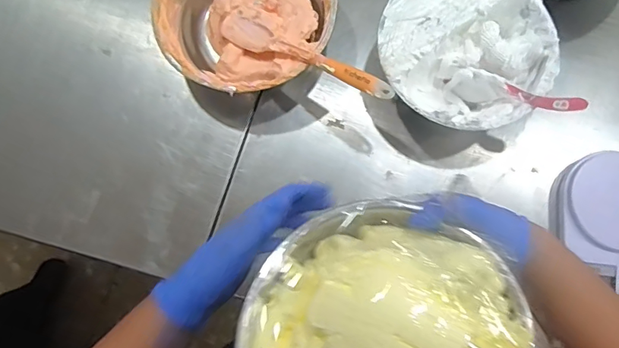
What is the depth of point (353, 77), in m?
0.57
